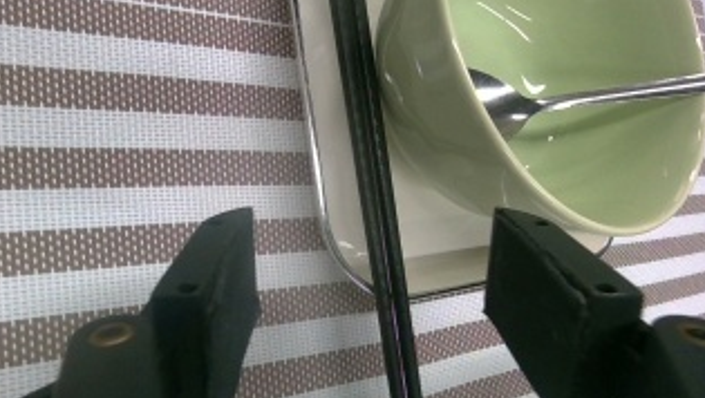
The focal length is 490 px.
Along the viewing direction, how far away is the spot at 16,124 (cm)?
12.4 centimeters
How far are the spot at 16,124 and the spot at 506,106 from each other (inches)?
5.9 inches
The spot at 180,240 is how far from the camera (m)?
0.141 meters
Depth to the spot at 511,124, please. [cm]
17.4 centimeters
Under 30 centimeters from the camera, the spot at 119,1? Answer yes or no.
Yes
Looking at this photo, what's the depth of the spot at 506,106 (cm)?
17.2 centimeters
